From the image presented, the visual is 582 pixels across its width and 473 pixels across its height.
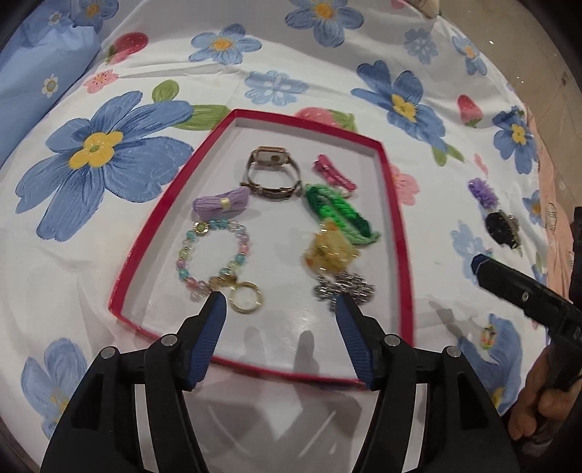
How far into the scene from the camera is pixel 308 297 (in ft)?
0.55

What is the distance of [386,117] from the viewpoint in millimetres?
359

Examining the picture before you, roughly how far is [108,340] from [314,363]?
14.4 centimetres

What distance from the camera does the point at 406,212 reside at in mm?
243

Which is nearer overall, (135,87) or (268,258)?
(268,258)

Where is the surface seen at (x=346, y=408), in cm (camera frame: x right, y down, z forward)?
(4.3, 11.0, 11.2)

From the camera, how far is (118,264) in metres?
0.15

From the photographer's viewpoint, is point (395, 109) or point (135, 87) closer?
point (135, 87)

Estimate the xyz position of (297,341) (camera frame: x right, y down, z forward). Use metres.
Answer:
(0.012, 0.072, 0.148)

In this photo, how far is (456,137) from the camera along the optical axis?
0.43 meters

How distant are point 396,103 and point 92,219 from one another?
0.59m

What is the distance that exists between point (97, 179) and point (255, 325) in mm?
227

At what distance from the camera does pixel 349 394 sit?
0.387 feet

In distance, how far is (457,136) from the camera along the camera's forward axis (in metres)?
0.43

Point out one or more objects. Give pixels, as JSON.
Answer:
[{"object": "silver chain", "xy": [344, 287]}]

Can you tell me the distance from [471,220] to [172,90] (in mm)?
545

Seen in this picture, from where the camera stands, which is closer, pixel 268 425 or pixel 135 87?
pixel 268 425

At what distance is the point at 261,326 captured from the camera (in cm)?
15.1
